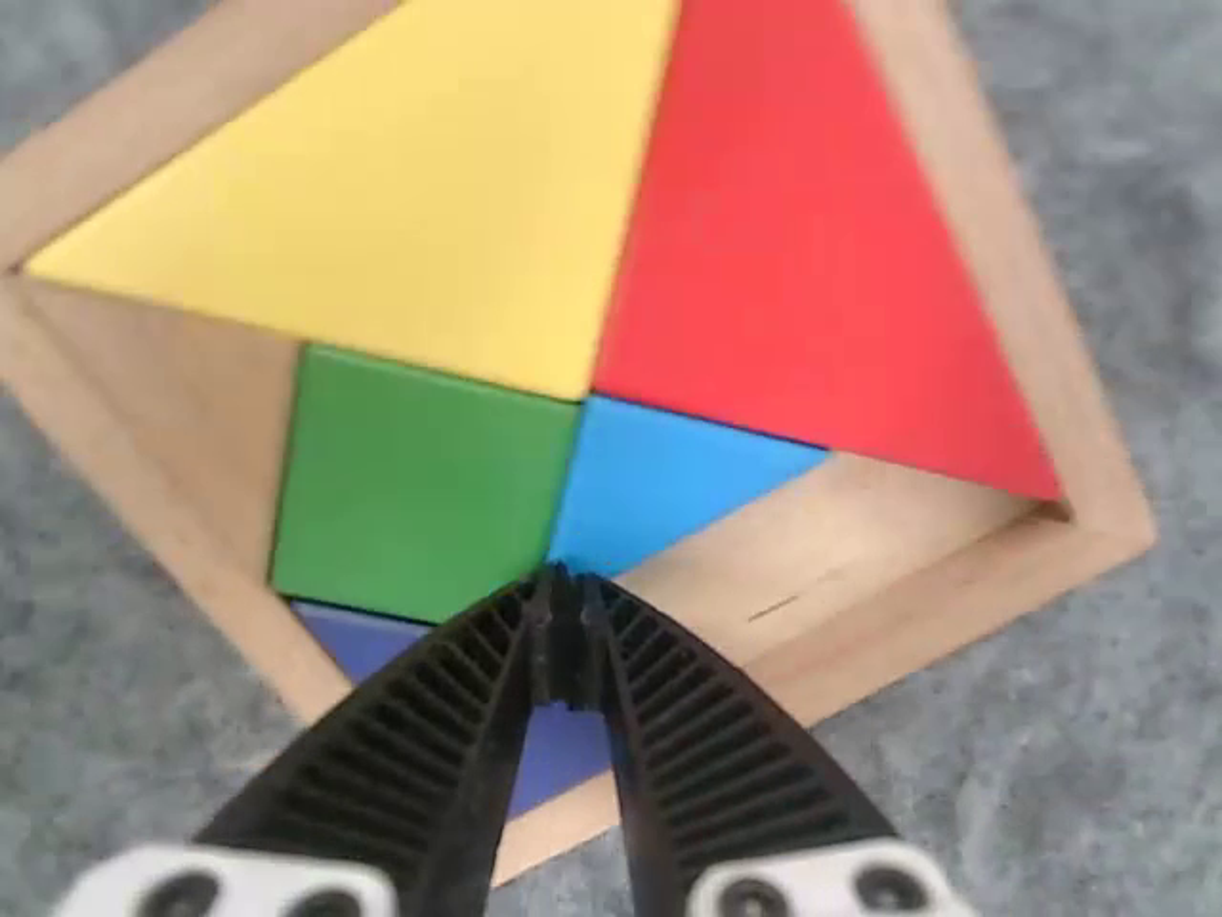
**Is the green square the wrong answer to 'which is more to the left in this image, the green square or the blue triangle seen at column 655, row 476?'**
no

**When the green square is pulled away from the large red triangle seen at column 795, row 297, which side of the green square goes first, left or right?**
left

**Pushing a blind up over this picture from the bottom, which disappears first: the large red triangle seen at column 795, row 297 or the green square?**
the green square

